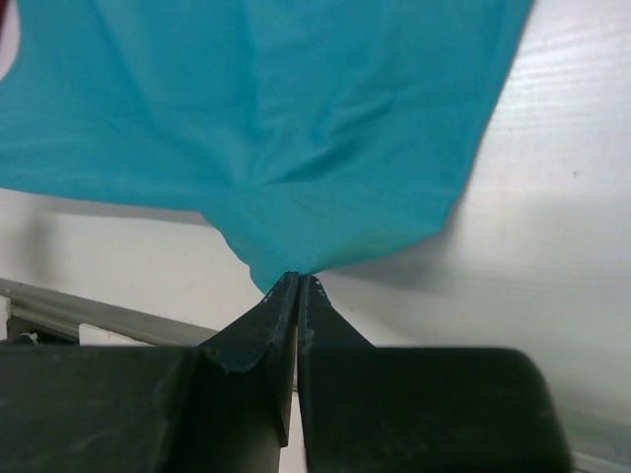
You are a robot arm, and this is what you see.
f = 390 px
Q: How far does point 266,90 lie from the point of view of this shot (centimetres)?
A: 30.1 centimetres.
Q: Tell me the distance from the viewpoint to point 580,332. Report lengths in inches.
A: 8.2 inches.
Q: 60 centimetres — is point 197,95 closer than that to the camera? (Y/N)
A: Y.
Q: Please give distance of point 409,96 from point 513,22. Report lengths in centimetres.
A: 6.7 centimetres.
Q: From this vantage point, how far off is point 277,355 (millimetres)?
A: 87 millimetres.
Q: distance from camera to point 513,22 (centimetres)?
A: 21.1 centimetres.
